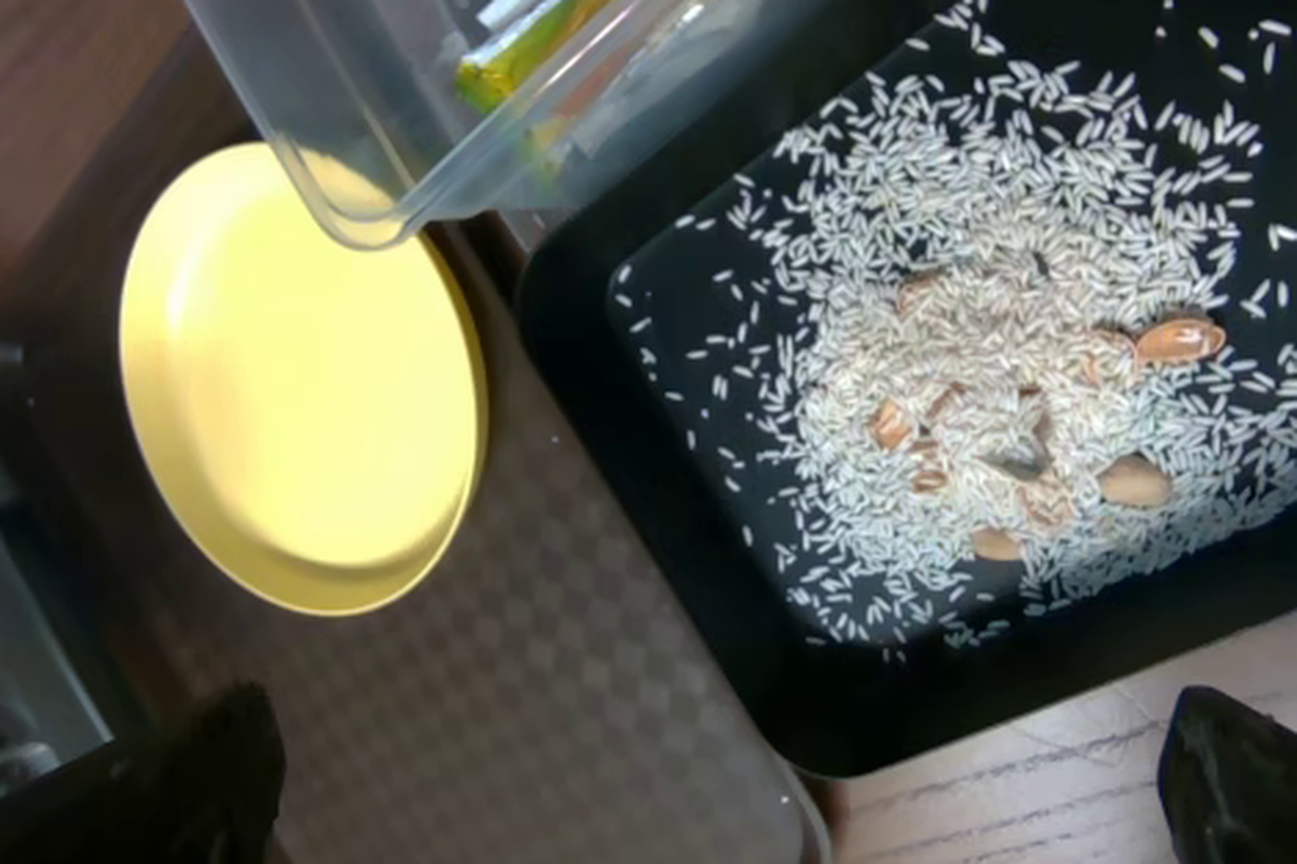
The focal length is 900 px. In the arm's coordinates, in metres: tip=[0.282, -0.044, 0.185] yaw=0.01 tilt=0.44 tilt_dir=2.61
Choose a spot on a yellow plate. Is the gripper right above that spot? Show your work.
Yellow plate: pixel (304, 371)
Going straight down, the gripper lands at: (953, 431)
Offset right in the image: about -0.258 m
Offset up in the image: about 0.003 m
Image right, in the arm's axes = (cos(yaw), sin(yaw)) = (cos(0.01), sin(0.01)) = (1.000, 0.010)
Image up, in the arm's axes = (-sin(yaw), cos(yaw)) = (-0.010, 1.000)
Move = offset right * image right + offset up * image up = -0.258 * (1.000, 0.010) + 0.003 * (-0.010, 1.000) = (-0.258, 0.000) m
New position = tip + move = (0.282, -0.044) + (-0.258, 0.000) = (0.024, -0.044) m
Length of the move = sqrt((-0.258)^2 + 0.000^2) = 0.258 m
Lined up (within 0.02 m)? 0.258 >= 0.02, so no
